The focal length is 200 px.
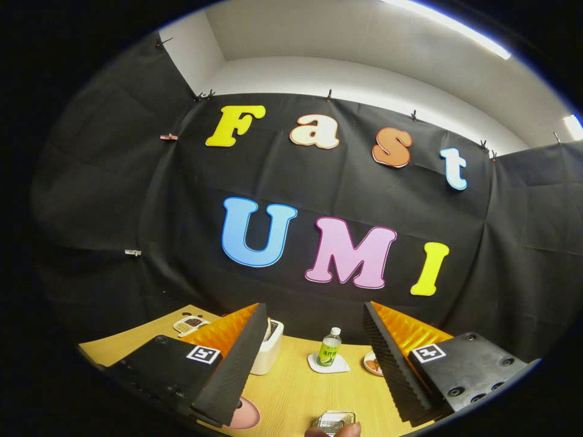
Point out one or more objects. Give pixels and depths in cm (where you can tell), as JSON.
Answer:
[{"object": "white coaster", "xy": [328, 365], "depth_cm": 49.5}, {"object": "white box-shaped container", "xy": [269, 347], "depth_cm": 44.8}, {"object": "desk", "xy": [296, 388]}, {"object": "pink plate", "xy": [245, 415]}]

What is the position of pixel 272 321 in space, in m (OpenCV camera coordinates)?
(-0.082, 0.424, 0.627)

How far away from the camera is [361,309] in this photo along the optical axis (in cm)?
74.2

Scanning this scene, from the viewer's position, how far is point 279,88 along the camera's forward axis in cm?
96.7

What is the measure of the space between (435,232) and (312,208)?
568 mm

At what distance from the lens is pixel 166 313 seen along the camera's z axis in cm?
84.3

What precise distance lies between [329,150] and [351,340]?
3.311 ft

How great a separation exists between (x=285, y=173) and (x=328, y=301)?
0.66 metres

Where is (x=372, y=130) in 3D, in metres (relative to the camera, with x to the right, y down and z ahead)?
(0.365, -0.486, 0.798)

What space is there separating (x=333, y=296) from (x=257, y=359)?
0.45 meters

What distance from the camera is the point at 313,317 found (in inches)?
30.41

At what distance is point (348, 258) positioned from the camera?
766mm

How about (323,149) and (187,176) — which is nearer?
(323,149)

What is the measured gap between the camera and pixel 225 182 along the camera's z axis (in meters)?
0.88

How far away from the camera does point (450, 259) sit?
691 millimetres

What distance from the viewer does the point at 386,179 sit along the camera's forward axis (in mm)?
771

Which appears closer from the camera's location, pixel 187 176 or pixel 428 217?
pixel 428 217
